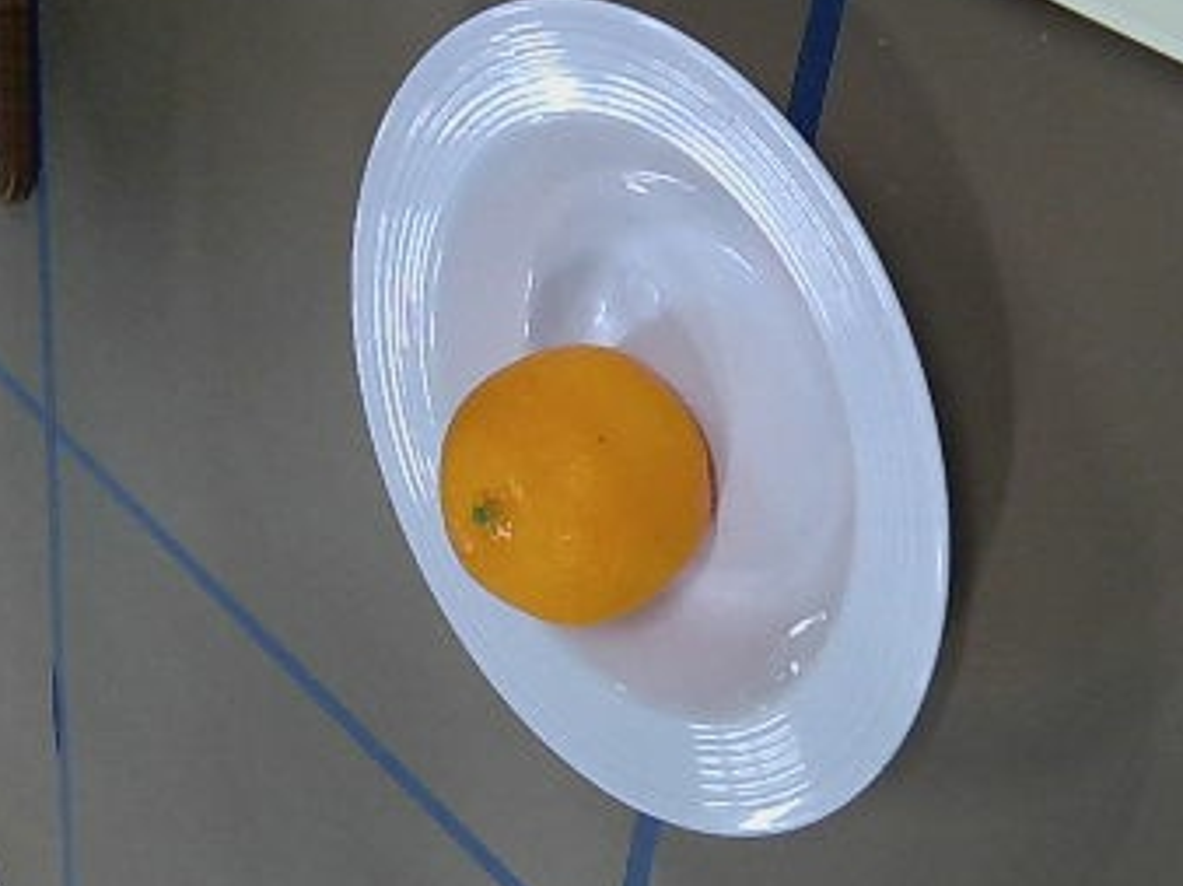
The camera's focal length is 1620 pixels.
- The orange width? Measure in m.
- Just about 0.071m.
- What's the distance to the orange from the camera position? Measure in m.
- It's roughly 0.404m from the lens.
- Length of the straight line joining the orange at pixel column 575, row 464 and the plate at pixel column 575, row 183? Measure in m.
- That's roughly 0.075m.
